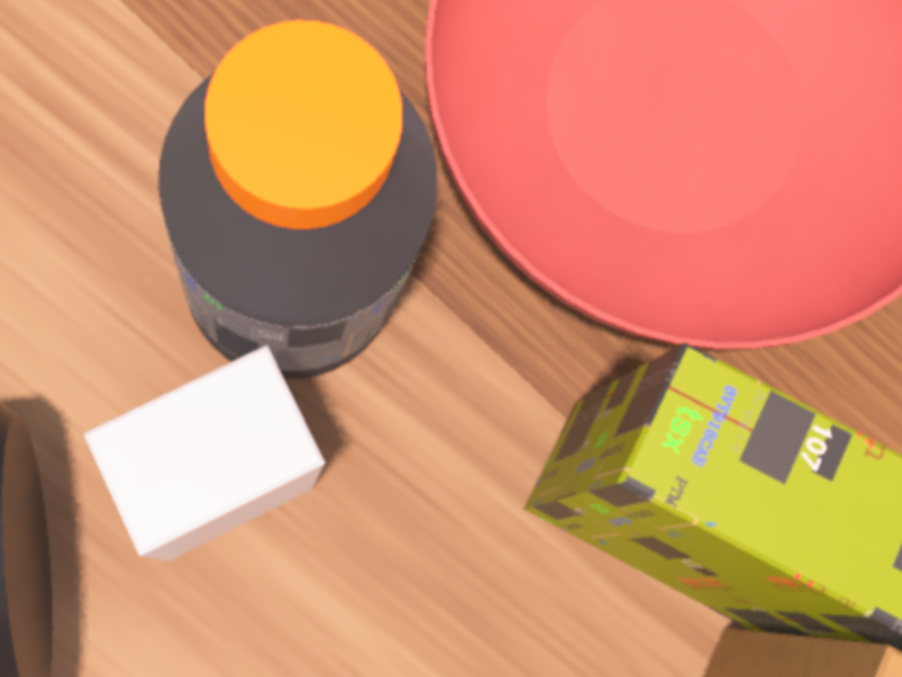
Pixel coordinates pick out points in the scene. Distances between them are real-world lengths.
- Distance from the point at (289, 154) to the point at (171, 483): 2.6 inches
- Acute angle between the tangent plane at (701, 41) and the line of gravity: 90 deg
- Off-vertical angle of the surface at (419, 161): 26 deg
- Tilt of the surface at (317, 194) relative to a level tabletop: 1 deg
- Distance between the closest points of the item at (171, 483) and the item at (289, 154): 0.2 inches
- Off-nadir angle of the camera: 12 deg
